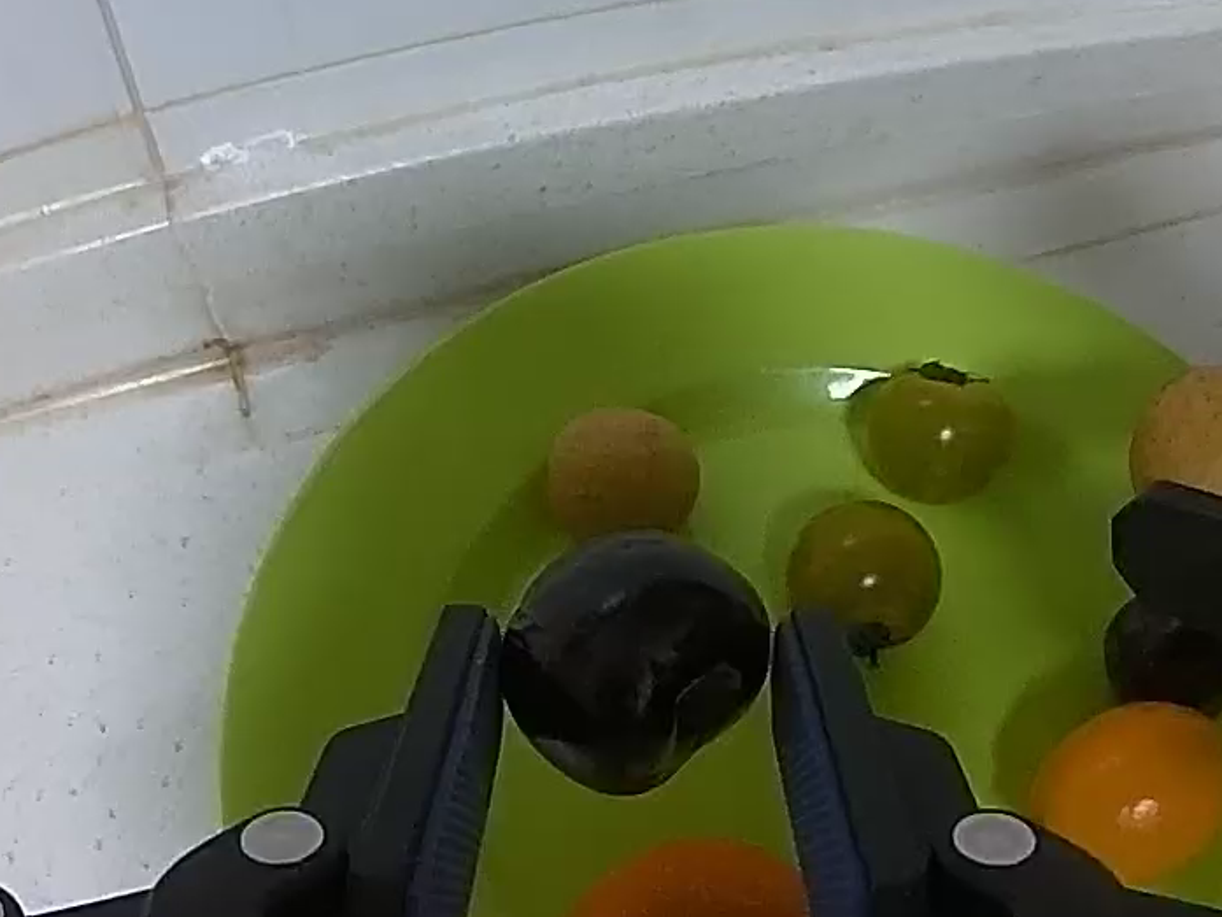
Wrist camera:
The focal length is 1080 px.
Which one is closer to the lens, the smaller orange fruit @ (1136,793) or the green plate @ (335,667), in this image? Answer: the smaller orange fruit
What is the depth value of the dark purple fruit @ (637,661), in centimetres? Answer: 10.7 centimetres
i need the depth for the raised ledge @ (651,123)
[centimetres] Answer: 23.2 centimetres
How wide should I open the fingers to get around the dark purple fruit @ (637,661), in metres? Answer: 0.029 metres
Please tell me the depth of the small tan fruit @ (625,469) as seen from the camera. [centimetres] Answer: 19.4 centimetres
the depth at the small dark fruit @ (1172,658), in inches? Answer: 6.6 inches
